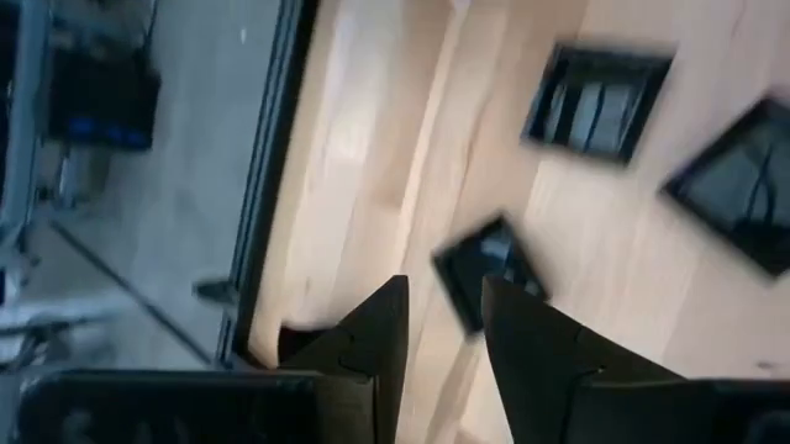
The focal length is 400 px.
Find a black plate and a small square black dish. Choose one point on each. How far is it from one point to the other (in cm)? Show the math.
Black plate: at (731, 186), depth: about 19.7 cm
Small square black dish: at (601, 82), depth: about 23.0 cm
Difference across the image: about 8.0 cm
Depth difference = 23.0 - 19.7 = 3.3 cm
Distance = sqrt(difference across the image^2 + depth difference^2) = sqrt(8.0^2 + 3.3^2) = 8.7 cm
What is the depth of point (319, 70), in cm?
36.3
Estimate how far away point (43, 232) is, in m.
3.192
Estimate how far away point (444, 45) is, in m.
0.293
